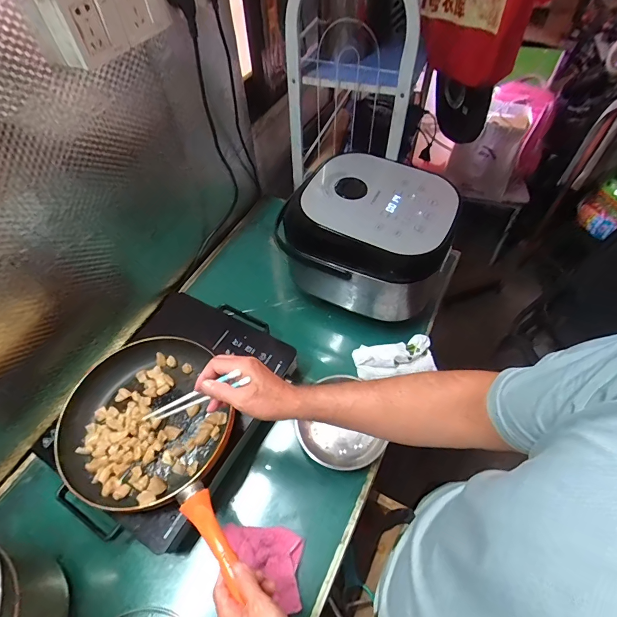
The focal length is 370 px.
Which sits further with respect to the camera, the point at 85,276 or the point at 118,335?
the point at 118,335

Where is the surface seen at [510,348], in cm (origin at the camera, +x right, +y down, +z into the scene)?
(93.2, 18.3, 170.5)

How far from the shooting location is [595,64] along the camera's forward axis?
5.805 feet

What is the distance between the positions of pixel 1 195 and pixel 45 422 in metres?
0.44

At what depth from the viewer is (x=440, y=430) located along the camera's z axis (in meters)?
0.43

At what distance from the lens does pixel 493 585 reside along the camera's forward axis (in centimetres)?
24.4

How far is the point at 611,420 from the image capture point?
0.765 ft

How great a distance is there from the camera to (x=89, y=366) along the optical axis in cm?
77.9

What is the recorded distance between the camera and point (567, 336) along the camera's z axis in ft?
5.28

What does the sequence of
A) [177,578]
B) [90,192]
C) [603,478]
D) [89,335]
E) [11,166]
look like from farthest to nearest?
[89,335] > [90,192] > [177,578] > [11,166] > [603,478]

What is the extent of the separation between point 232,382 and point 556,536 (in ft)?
1.21

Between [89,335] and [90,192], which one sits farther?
[89,335]

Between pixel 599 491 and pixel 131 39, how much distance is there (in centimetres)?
76.8

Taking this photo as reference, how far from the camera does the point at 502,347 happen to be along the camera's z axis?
1.71 m

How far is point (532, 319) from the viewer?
1604 millimetres

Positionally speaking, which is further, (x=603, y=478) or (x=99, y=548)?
(x=99, y=548)

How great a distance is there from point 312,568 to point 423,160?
1.55m

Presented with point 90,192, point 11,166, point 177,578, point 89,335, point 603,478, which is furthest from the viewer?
point 89,335

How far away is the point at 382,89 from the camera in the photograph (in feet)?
2.85

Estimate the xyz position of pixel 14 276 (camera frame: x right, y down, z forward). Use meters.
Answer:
(-0.458, -0.050, 0.576)

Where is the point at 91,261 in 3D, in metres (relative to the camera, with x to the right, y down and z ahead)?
(-0.409, -0.089, 0.697)

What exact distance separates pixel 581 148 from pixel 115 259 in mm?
1868

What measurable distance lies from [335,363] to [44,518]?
68.9cm
